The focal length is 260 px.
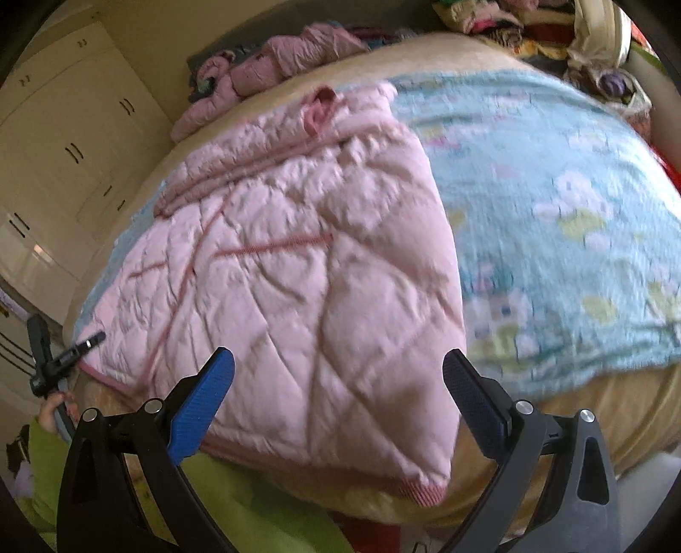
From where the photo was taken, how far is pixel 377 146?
0.27m

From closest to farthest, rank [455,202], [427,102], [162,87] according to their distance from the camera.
1. [455,202]
2. [427,102]
3. [162,87]

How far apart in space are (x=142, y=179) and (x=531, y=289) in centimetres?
286.8

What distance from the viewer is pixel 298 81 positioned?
3.149 feet

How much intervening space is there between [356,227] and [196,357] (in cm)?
16.8

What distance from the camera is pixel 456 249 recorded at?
0.646 feet

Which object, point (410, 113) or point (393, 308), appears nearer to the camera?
point (393, 308)

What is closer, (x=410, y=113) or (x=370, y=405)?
(x=370, y=405)

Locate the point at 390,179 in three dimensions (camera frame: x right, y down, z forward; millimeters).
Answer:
(46, -89, 217)

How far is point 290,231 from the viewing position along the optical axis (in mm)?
229

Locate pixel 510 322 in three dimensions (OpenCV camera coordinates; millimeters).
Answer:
(116, 28, 147)

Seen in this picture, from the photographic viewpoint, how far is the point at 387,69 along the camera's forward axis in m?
0.63

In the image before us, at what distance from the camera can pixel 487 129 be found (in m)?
0.27

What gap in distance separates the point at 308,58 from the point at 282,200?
1313 millimetres

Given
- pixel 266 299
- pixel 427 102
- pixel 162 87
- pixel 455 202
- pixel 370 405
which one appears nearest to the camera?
pixel 370 405

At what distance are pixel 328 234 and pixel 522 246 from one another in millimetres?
159

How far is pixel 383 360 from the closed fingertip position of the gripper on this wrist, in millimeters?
27

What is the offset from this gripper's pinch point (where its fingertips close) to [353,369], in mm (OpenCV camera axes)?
(7, 14, 13)

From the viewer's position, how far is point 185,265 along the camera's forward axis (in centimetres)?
28.1

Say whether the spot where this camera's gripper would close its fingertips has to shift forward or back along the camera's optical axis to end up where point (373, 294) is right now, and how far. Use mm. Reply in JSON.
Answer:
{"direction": "forward", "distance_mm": 35}

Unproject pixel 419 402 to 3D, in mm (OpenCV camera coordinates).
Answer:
(41, 62, 118)

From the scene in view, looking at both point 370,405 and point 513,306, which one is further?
point 513,306

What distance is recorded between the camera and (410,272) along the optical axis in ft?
0.54

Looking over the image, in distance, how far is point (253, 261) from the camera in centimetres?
22.3

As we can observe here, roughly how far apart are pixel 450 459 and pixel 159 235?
1.644 ft

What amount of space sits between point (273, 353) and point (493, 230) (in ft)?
0.64

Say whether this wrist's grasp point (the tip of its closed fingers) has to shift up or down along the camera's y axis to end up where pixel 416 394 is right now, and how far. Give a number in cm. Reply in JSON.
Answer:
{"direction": "down", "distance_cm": 2.2}
